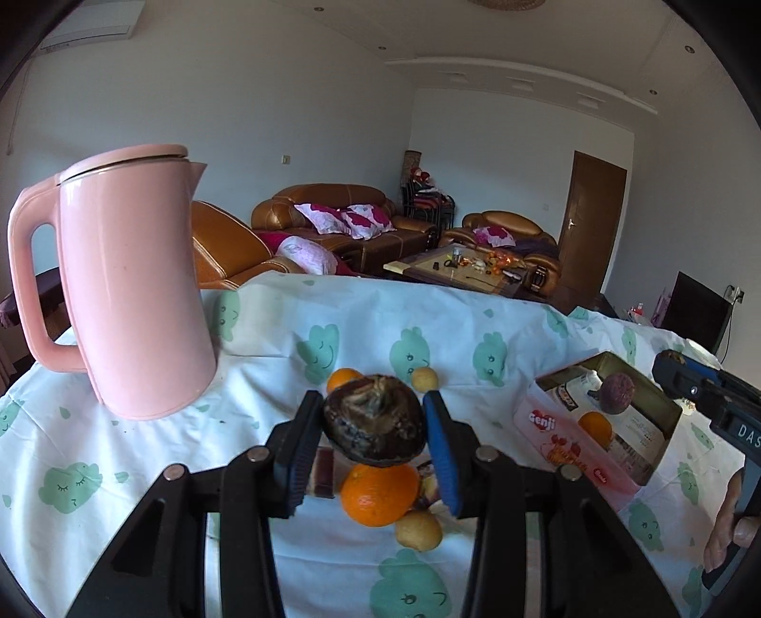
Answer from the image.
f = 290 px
Could the gripper sweep through the whole left half of the photo and hit the pink kettle? yes
Which side, left or right, should the arm veer to deliberately nudge the pink kettle? left
Suppose you tipped the photo onto its side so its top edge faced right. Which of the pink kettle or the dark brown round fruit at pixel [374, 419] would sit nearer the left edge? the dark brown round fruit
